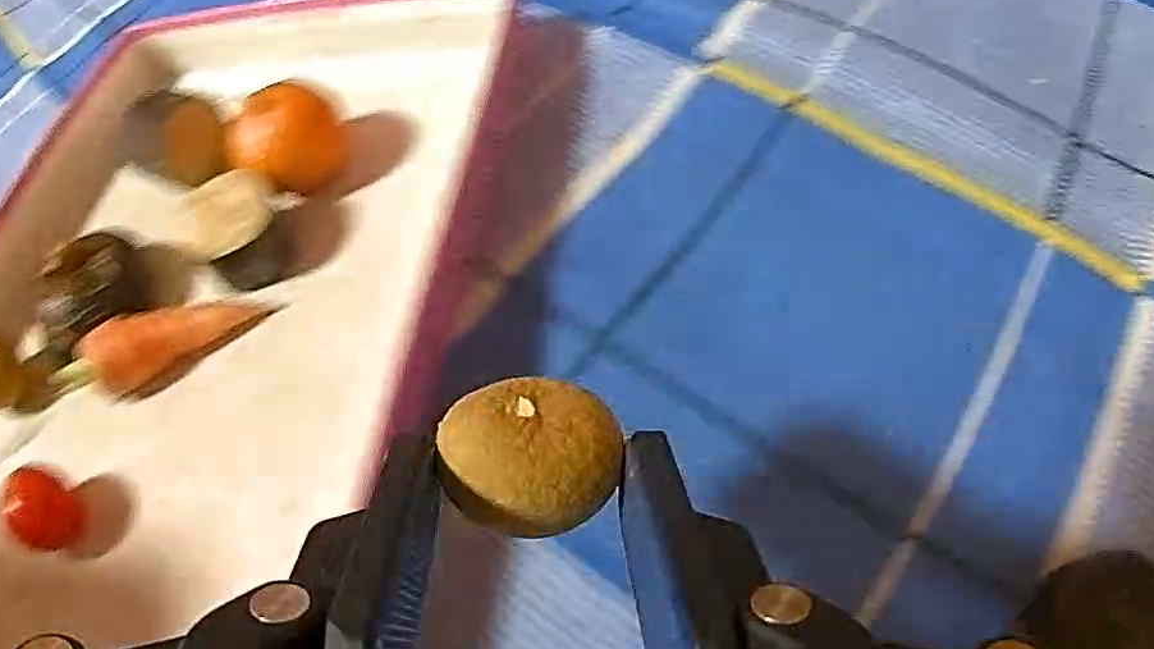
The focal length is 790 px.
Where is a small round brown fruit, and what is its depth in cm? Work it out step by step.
Position in the image: (529, 458)
Edges: (529, 376), (529, 538)
Span in pixels = 538 − 376 = 162 px
Actual span ≈ 2.5 cm
Distance from the camera = focal length × actual span / span in pixels = 790 × 2.5 / 162 = 12.2 cm
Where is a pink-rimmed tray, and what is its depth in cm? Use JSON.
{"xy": [462, 170], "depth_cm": 21.7}
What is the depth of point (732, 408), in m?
0.193
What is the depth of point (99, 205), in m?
0.287
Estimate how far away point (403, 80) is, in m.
0.292
